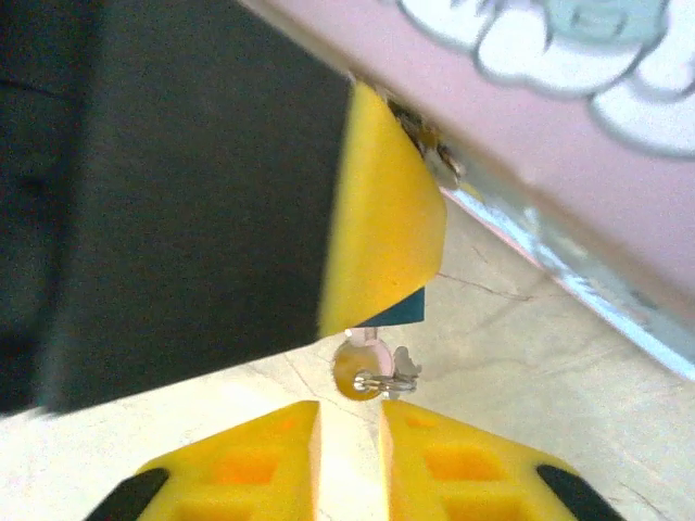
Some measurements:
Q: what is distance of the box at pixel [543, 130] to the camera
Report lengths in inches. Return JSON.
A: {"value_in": 2.2}
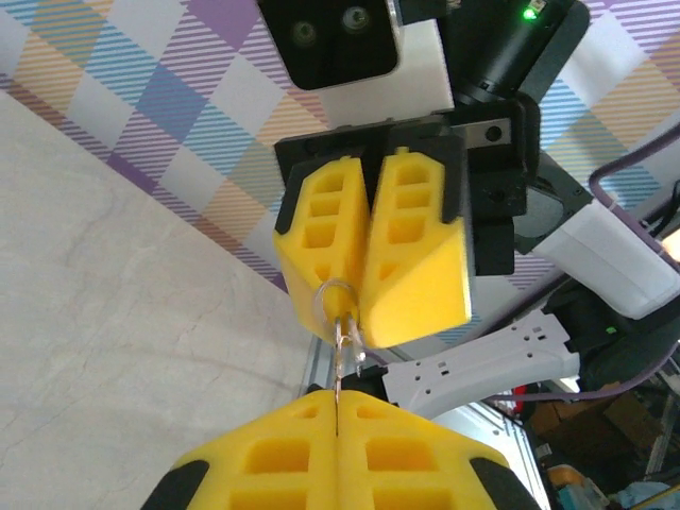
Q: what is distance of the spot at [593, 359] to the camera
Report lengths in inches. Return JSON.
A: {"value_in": 15.8}
